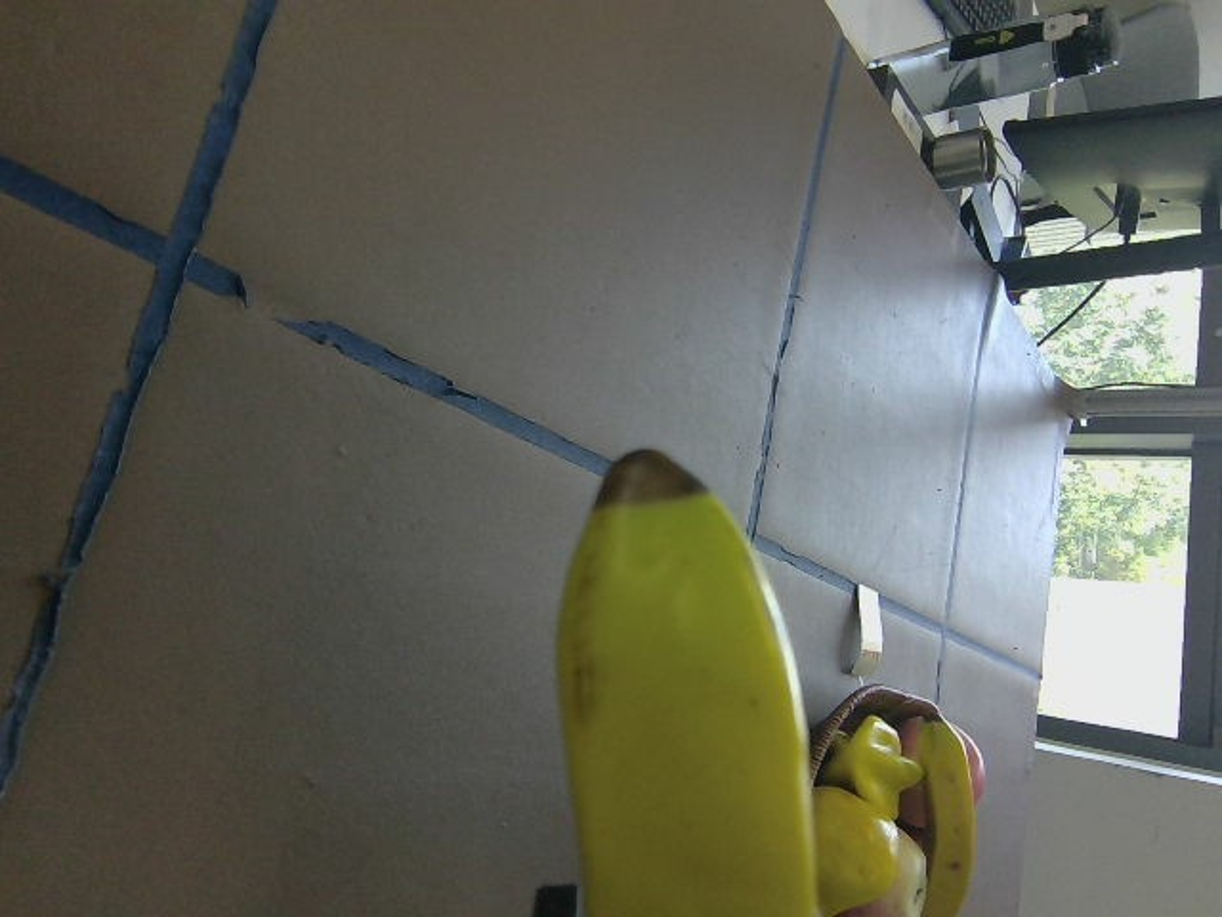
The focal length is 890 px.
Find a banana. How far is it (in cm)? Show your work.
Position in the image: (680, 702)
Edge pixels: (562, 695), (794, 679)
Apparent span = sqrt((794 - 562)**2 + (695 - 679)**2) = 233 px
Real span ~ 3.1 cm
Depth = focal length * real span / apparent span = 890 * 3.1 / 233 = 11.8 cm
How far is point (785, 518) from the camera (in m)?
0.63
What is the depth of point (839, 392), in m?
0.69
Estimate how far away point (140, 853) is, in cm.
28.9
